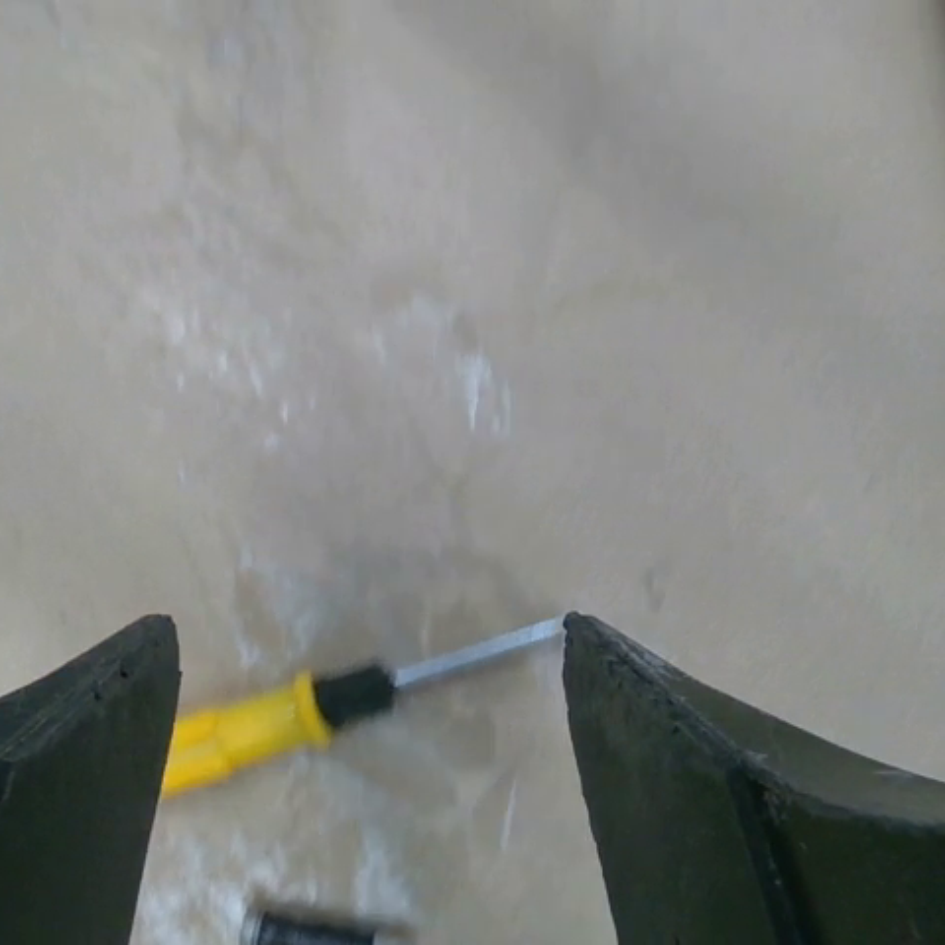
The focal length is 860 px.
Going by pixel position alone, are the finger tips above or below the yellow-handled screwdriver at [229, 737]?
above

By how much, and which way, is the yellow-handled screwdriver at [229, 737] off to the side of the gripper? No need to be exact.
left 4 centimeters

